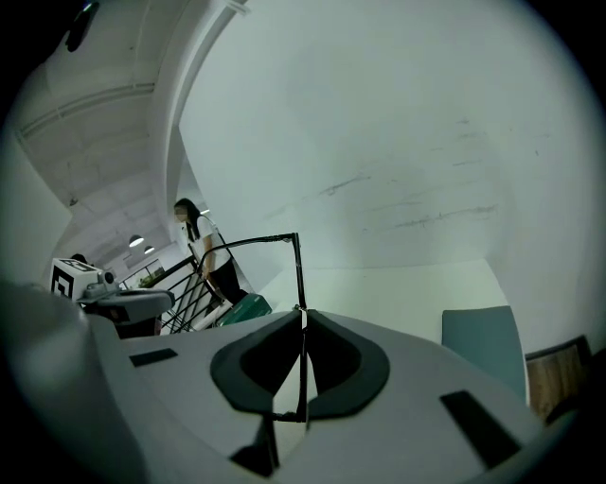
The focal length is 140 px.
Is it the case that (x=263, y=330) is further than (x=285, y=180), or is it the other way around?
(x=285, y=180)

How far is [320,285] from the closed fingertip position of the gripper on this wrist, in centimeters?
40.6

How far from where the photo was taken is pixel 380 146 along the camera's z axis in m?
0.287

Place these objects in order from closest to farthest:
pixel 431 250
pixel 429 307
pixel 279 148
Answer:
pixel 429 307 < pixel 431 250 < pixel 279 148

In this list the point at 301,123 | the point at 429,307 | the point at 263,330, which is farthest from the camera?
the point at 301,123

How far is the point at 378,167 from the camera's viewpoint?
1.025 feet

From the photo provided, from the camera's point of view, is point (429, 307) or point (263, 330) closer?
point (263, 330)

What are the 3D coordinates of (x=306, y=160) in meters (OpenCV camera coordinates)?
(0.004, -0.254, 0.410)

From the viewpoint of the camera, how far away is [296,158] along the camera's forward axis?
424 millimetres

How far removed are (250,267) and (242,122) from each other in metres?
0.883

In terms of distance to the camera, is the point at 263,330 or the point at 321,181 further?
the point at 321,181

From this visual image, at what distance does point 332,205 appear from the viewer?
0.433 meters

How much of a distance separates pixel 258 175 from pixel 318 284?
0.498 metres

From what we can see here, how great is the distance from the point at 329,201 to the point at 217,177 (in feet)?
2.354

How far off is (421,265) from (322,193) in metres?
0.372

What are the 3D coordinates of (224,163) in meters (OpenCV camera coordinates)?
(-0.419, -0.411, 0.636)

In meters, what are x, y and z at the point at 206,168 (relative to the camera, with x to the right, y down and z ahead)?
(-0.643, -0.478, 0.770)

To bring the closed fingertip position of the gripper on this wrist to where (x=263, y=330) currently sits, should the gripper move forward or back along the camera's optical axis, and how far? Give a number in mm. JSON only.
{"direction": "back", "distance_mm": 32}

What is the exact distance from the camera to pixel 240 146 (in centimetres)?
53.0

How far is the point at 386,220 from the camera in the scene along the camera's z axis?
35.9 cm

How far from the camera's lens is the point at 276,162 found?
471 mm

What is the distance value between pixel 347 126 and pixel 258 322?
0.436 m

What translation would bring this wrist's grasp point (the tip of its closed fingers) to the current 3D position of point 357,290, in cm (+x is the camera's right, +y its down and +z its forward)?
(16.1, 9.2, 28.8)

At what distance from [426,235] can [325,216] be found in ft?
1.003

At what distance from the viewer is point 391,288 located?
0.339 m

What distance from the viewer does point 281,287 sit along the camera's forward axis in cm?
58.3

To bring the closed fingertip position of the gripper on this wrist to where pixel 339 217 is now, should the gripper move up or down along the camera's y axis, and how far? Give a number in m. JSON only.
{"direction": "up", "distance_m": 0.127}
